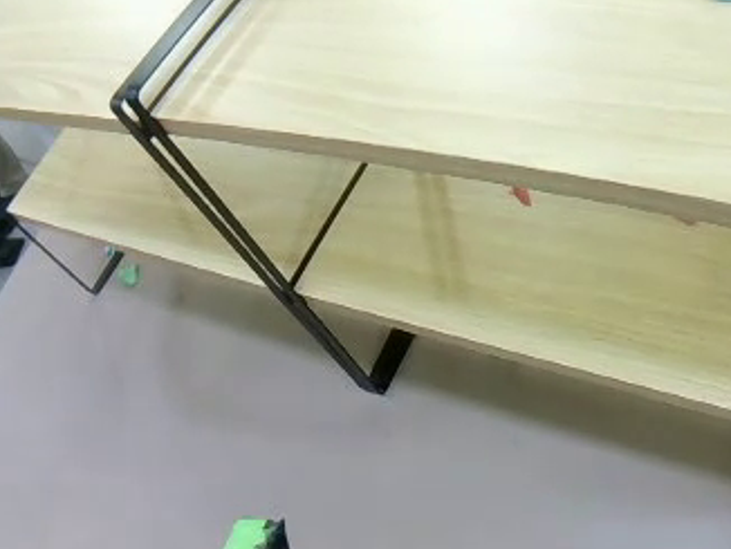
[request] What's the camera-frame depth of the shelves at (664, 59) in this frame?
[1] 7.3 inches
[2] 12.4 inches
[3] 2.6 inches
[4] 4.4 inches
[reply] [2] 12.4 inches
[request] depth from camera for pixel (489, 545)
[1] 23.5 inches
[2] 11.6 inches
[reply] [1] 23.5 inches
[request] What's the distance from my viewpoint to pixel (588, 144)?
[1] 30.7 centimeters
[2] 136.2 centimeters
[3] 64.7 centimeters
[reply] [1] 30.7 centimeters
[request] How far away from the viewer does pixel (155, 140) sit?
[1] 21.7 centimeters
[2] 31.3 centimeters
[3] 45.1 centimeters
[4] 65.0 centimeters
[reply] [3] 45.1 centimeters
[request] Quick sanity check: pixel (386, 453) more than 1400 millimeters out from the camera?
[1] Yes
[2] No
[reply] [2] No
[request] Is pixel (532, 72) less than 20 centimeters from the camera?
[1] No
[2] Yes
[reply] [1] No
